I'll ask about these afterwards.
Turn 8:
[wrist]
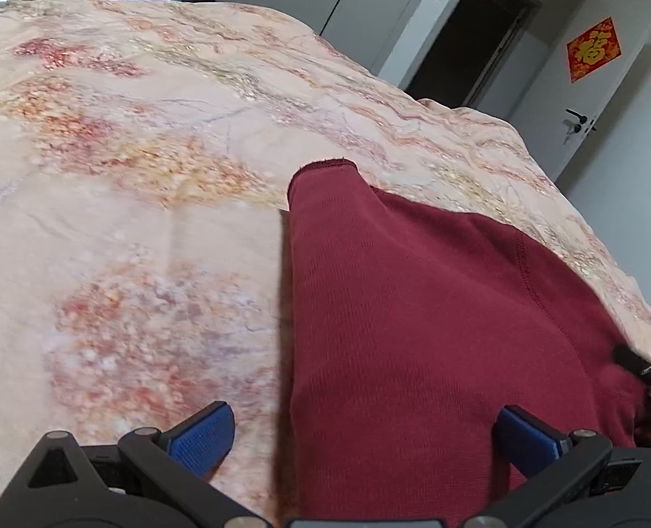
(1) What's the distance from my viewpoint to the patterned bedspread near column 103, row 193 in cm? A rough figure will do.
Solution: 22
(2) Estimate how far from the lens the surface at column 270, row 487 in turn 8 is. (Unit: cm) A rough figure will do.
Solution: 13
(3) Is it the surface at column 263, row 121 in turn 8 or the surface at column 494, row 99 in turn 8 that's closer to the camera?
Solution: surface at column 263, row 121 in turn 8
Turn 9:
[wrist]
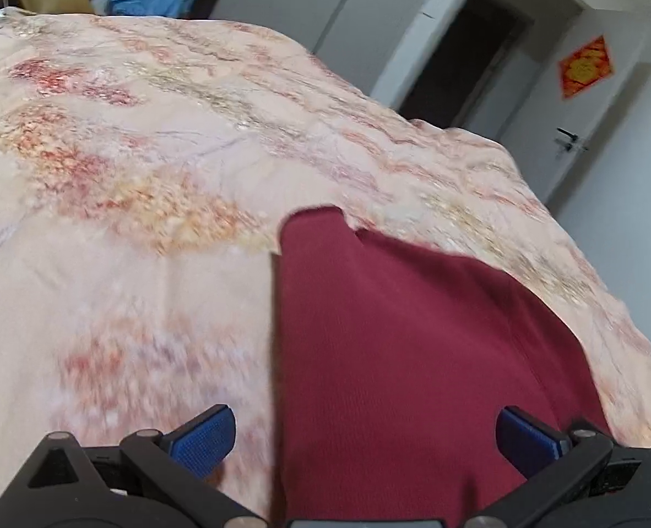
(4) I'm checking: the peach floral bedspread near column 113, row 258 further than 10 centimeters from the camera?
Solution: yes
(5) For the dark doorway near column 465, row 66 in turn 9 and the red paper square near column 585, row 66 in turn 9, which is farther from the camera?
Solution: dark doorway
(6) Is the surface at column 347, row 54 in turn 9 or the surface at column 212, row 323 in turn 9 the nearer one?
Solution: surface at column 212, row 323 in turn 9
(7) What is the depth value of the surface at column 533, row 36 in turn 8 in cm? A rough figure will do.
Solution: 335
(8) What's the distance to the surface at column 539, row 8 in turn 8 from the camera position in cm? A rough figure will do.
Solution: 323
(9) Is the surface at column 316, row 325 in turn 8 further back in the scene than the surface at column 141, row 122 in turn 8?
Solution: no
